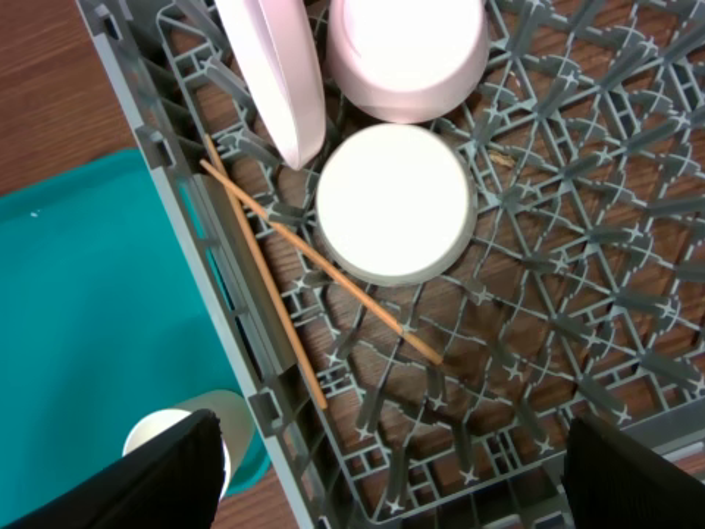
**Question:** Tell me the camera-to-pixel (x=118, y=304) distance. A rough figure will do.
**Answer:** About 0.43m.

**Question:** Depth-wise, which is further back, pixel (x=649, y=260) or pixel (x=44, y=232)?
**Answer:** Pixel (x=44, y=232).

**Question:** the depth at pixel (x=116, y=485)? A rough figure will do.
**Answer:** About 0.07m.

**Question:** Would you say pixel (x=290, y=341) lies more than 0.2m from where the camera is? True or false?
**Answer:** True.

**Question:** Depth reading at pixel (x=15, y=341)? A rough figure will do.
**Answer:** About 0.45m.

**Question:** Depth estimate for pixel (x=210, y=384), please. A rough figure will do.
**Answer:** About 0.42m.

